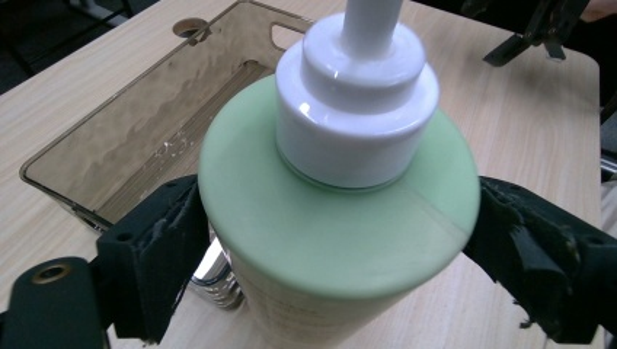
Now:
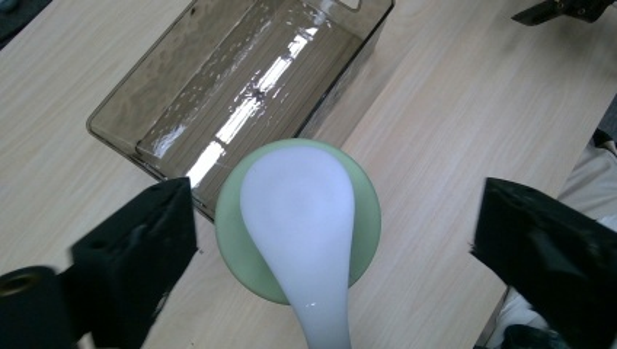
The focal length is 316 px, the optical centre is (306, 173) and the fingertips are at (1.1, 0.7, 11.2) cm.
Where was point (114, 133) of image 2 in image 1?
[61, 190]
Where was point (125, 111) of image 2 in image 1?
[81, 164]
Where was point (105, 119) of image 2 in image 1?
[50, 170]
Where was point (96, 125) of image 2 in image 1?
[36, 174]
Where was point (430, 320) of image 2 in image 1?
out of view
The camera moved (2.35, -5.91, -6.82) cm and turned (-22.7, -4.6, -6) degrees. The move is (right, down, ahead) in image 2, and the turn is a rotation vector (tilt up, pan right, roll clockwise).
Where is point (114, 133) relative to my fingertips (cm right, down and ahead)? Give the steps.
Same point in image 1: (61, 190)
Lens distortion: small
With the camera's turn undone = (61, 190) rotated by (22.7, 4.6, 6) degrees = (89, 38)
Shift in y = 38 - 133 = -95 px
Pixels from centre = 38 - 173 = -135 px
Depth = (focal length * move down - pixels from centre * move ahead) / shift = (316 * (-5.91) - (-135) * (-6.82)) / (-95) = (-1867.56 - 920.7) / (-95) = -2788.26 / (-95) = 29.4 cm
Right of the camera ~ -18.1 cm
Down from the camera ~ -3.8 cm
From the fingertips = (right, down, depth) - fingertips = (-18.1, -3.8, 29.4) - (1.1, 0.7, 11.2) = (-19.2, -4.5, 18.2) cm
Would the fingertips close on that exact spot? no
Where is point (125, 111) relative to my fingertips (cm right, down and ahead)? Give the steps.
Same point in image 1: (81, 164)
Lens distortion: small
With the camera's turn undone = (81, 164) rotated by (22.7, 4.6, 6) degrees = (105, 10)
Shift in y = 10 - 111 = -101 px
Pixels from centre = 10 - 173 = -163 px
Depth = (focal length * move down - pixels from centre * move ahead) / shift = (316 * (-5.91) - (-163) * (-6.82)) / (-101) = (-1867.56 - 1111.66) / (-101) = -2979.22 / (-101) = 29.5 cm
Right of the camera ~ -17.1 cm
Down from the camera ~ -5.9 cm
From the fingertips = (right, down, depth) - fingertips = (-17.1, -5.9, 29.5) - (1.1, 0.7, 11.2) = (-18.2, -6.6, 18.3) cm
Would the fingertips close on that exact spot? no
